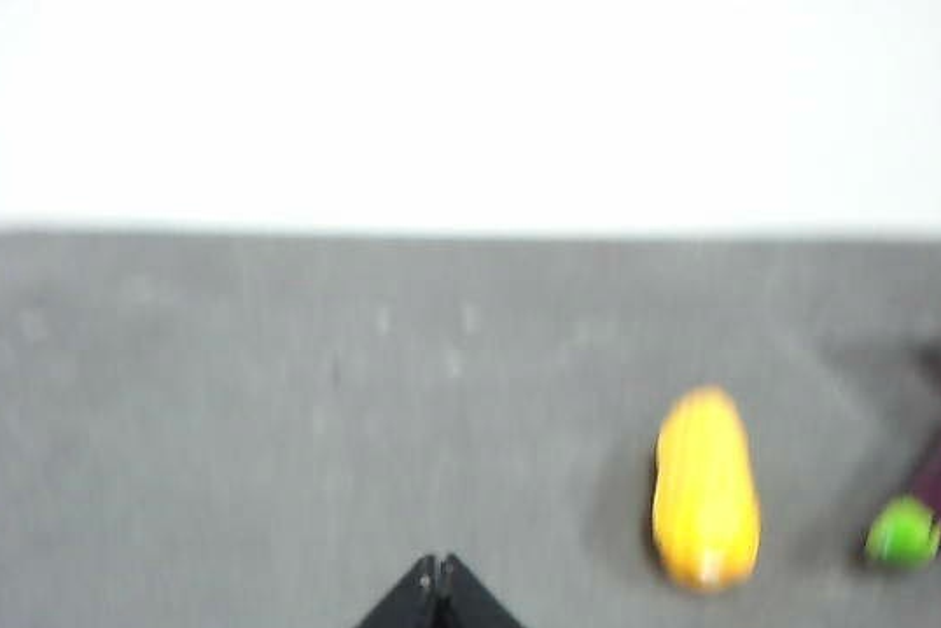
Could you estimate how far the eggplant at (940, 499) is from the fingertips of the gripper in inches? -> 12.1
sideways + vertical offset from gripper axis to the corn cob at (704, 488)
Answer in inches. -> right by 4.5, down by 3.0
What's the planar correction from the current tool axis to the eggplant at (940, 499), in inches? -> right by 8.6, down by 3.2
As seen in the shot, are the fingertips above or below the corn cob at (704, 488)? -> below
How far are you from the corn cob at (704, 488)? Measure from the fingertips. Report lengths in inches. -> 9.4
